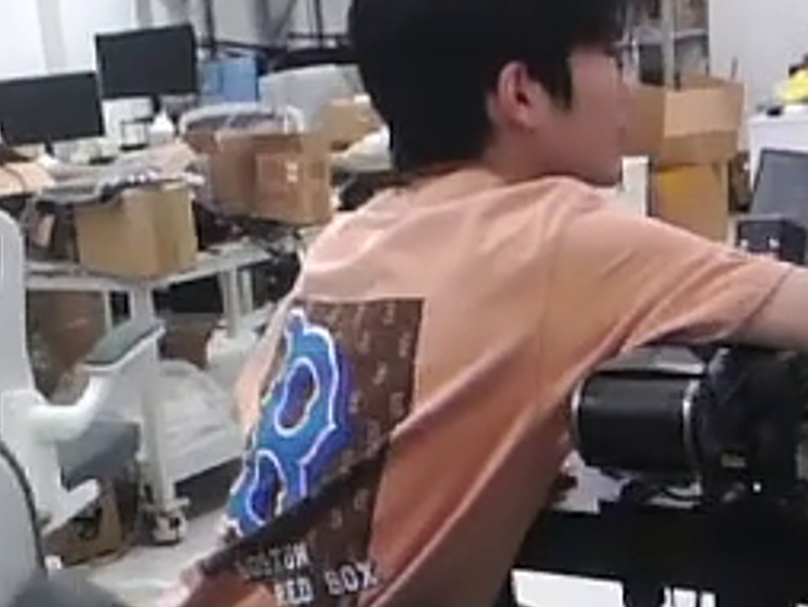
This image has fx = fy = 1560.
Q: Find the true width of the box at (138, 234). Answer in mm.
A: 259 mm
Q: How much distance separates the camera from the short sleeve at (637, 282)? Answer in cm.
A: 120.7 cm
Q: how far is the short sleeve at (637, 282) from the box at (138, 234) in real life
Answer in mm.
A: 2348 mm
